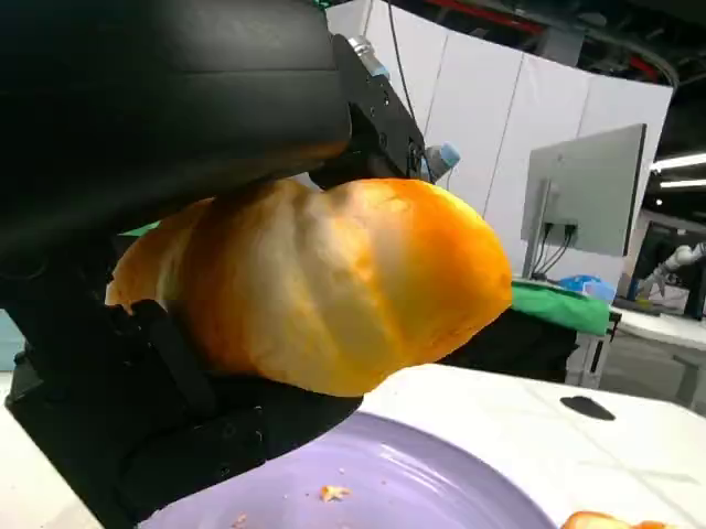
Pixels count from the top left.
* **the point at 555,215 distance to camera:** 140 centimeters
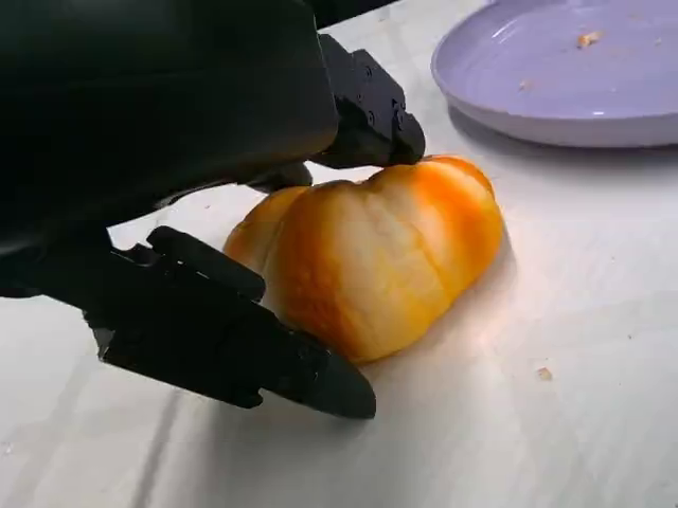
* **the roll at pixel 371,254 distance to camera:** 12 centimeters
